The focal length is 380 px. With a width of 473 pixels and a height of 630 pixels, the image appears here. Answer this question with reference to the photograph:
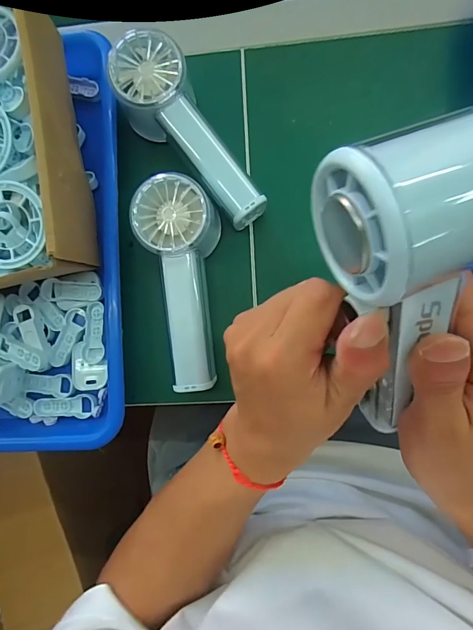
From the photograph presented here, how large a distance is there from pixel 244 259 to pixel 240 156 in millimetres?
88

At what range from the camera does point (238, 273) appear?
31.3 cm

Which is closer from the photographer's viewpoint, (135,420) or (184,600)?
(184,600)

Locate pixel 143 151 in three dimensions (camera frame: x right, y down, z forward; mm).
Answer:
(-79, -138, 322)

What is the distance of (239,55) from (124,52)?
0.339 feet

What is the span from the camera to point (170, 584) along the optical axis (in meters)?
0.244

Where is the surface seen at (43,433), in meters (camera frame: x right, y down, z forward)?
(-0.156, 0.095, 0.307)

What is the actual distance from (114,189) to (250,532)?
0.295 metres

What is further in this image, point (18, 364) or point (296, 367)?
point (18, 364)

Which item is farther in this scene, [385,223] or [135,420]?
[135,420]

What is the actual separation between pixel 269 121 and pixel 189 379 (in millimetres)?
224

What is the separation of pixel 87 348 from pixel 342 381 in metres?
0.223

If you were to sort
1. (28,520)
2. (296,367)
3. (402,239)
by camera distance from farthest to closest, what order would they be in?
(28,520)
(296,367)
(402,239)

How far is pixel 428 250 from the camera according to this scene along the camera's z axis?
0.127 meters

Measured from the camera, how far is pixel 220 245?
1.023 feet

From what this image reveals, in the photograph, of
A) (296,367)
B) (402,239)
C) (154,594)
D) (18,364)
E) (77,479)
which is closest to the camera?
(402,239)

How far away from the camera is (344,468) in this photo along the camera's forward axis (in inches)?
13.37

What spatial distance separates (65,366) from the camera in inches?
12.35

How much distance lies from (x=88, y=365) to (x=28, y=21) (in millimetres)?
237

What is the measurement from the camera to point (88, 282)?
0.316m

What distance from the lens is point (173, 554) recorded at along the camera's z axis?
0.246 m

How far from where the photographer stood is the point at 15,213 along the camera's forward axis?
0.854ft

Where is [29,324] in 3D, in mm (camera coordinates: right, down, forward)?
(-165, 8, 304)
